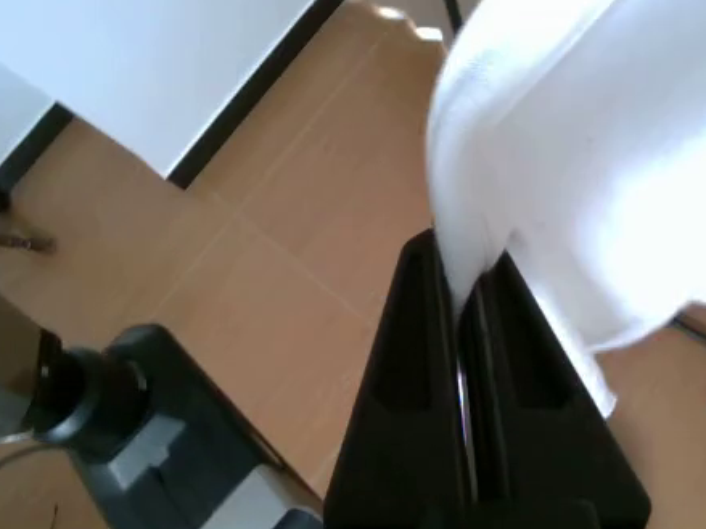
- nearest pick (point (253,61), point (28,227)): point (253,61)
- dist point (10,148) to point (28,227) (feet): 1.1
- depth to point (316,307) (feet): 5.3
